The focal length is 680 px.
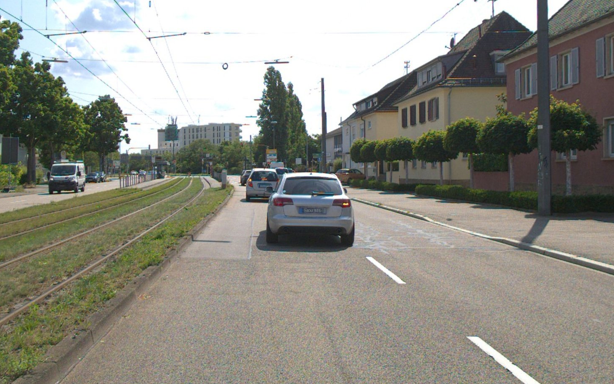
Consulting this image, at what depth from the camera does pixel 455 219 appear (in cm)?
2117

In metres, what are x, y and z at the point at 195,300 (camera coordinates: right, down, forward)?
(-1.32, 1.22, 7.99)

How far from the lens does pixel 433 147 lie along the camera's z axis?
123 feet

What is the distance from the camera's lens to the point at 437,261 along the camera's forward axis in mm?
11845

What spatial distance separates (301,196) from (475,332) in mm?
6880

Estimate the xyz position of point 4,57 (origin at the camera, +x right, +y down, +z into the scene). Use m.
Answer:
(-19.18, -8.11, 42.09)

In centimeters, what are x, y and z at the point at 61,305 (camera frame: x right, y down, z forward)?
(-277, 122, 760)

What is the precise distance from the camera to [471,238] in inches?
629

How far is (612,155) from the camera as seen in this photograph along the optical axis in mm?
25669

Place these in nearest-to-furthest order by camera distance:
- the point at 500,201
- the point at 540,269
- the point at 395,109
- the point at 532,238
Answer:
the point at 540,269
the point at 532,238
the point at 500,201
the point at 395,109

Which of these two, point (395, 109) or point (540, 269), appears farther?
point (395, 109)

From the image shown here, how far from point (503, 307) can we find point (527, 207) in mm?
17485

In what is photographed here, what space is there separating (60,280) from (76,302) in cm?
205

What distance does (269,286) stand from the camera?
9019 millimetres

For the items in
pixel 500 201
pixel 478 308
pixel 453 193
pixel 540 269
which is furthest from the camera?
pixel 453 193

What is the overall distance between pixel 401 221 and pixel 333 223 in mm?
8031

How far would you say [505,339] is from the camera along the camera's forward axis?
638 centimetres

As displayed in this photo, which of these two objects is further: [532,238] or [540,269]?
[532,238]

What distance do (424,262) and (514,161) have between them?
79.8 feet

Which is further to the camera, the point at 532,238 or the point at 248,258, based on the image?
the point at 532,238

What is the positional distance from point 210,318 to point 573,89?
2485 cm

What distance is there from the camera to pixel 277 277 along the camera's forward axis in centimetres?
977

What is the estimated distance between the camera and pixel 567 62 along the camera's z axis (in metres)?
29.2
